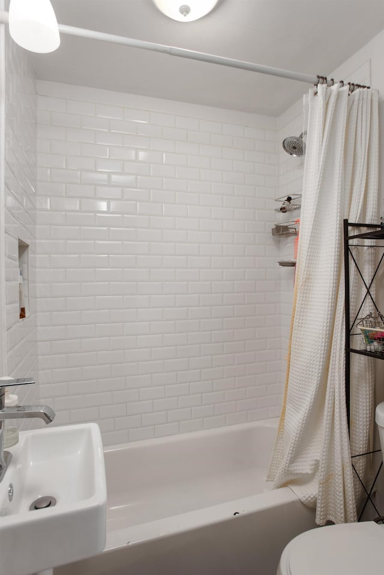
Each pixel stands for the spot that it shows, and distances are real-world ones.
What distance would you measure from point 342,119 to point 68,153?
1.62 m

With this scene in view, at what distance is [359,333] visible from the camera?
5.48 feet

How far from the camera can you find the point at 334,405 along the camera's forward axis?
5.32 feet

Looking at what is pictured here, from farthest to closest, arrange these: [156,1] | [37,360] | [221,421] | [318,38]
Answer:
[221,421] > [37,360] > [318,38] > [156,1]

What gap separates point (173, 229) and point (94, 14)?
1.22 meters

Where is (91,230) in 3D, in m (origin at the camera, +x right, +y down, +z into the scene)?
(-0.66, -0.37, 2.19)

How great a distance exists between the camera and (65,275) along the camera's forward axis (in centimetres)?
215

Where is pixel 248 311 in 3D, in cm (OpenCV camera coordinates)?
(43, 18, 255)

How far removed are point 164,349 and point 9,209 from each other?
136cm

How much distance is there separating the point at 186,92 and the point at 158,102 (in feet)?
0.68

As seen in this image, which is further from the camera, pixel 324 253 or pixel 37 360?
pixel 37 360

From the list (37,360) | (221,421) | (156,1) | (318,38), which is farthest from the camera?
(221,421)

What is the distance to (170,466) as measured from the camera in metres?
2.25

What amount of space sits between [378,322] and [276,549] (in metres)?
1.19

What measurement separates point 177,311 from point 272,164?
4.51 ft

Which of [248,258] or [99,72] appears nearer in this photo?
[99,72]

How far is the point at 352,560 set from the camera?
1.16m

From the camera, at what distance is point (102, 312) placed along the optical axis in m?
2.21

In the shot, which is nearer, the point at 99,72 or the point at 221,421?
the point at 99,72

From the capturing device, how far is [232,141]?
98.5 inches

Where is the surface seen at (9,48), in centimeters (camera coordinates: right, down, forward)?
(-74, -97, 135)

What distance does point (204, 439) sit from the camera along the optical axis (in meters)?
2.34

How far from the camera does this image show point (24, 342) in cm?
168
